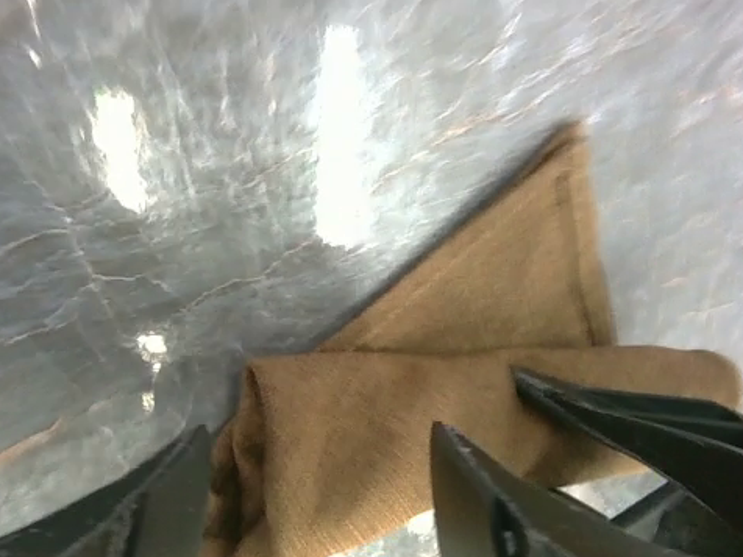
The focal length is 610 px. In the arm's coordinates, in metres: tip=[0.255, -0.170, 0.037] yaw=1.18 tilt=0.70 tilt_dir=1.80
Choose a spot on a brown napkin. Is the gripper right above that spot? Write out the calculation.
Brown napkin: pixel (322, 448)
Spot straight below the gripper: (273, 402)
Offset right in the image ≈ 0.010 m
Offset up in the image ≈ -0.013 m
Image right, in the arm's axes = (cos(yaw), sin(yaw)) = (cos(1.18), sin(1.18)) = (0.381, 0.925)
Image up, in the arm's axes = (-sin(yaw), cos(yaw)) = (-0.925, 0.381)
Move = offset right × image right + offset up × image up = 0.010 × (0.381, 0.925) + (-0.013) × (-0.925, 0.381) = (0.016, 0.004) m
Goal = tip + move = (0.255, -0.170) + (0.016, 0.004) = (0.271, -0.166) m
Length of the move = √(0.016² + 0.004²) = 0.016 m
Lined up (within 0.02 m)? 0.016 < 0.02, so yes
